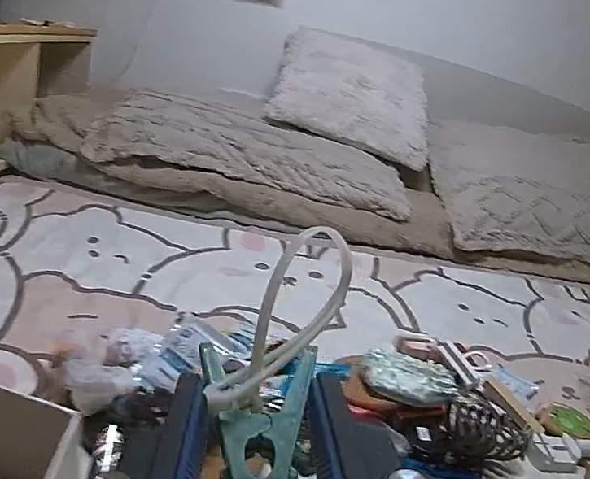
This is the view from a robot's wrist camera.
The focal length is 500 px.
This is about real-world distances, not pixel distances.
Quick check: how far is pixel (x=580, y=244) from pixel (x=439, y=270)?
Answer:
Approximately 41.5 cm.
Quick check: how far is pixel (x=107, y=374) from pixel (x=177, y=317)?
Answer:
Approximately 21.4 cm.
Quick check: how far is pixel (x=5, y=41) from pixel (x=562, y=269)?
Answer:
Approximately 126.7 cm.
